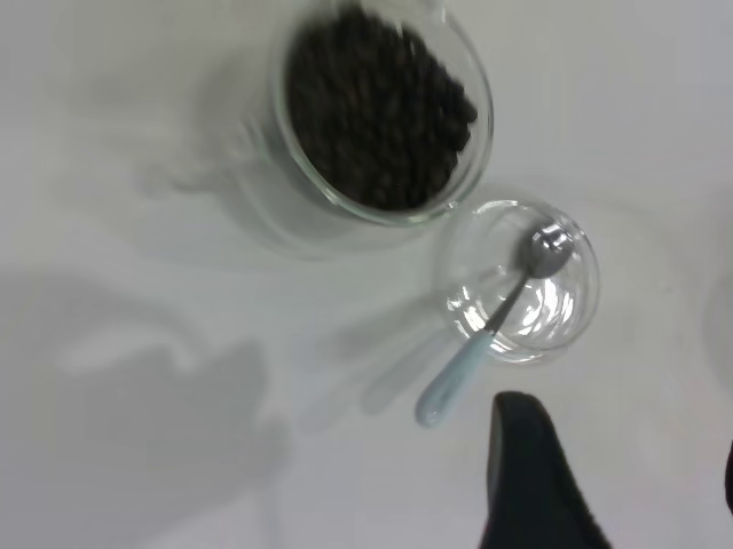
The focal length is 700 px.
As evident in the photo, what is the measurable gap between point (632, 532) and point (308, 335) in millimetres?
213

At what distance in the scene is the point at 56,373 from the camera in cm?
27.3

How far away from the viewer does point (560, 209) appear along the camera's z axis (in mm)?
378

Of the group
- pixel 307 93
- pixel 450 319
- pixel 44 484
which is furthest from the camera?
pixel 450 319

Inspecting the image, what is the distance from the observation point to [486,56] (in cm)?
36.5

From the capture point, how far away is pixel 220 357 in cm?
29.9

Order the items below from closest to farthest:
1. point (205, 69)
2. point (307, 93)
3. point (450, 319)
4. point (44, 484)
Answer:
point (307, 93)
point (44, 484)
point (205, 69)
point (450, 319)

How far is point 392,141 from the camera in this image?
0.858 ft

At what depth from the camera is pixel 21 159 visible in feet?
0.888

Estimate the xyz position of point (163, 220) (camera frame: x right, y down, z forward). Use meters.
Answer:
(-0.087, -0.026, 0.292)

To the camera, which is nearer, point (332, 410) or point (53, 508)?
point (53, 508)

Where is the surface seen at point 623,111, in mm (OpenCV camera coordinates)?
(142, -98, 402)

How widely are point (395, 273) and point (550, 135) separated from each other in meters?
0.121

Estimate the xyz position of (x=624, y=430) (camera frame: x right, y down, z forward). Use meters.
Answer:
(0.136, 0.081, 0.386)

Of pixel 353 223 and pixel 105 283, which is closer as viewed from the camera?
pixel 105 283

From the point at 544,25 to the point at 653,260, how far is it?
0.474 feet

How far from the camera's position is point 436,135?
0.871 feet

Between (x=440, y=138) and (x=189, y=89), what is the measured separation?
0.367 ft

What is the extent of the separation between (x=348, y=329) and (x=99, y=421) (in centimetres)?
11.1

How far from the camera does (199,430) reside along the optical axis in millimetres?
294

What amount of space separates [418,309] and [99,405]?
0.484ft

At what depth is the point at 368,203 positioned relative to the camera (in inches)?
9.78
